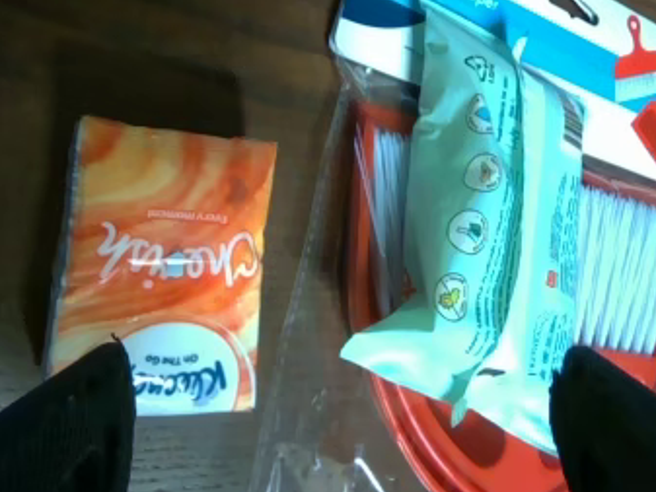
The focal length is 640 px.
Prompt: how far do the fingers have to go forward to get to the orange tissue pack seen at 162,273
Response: around 5.8 cm

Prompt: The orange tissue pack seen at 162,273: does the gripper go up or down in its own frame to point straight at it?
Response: down

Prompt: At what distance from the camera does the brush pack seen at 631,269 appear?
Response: around 25.5 cm

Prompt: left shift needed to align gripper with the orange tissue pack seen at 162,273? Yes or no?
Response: yes

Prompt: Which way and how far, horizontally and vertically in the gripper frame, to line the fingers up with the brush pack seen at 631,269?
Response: right 11.7 cm / down 8.1 cm

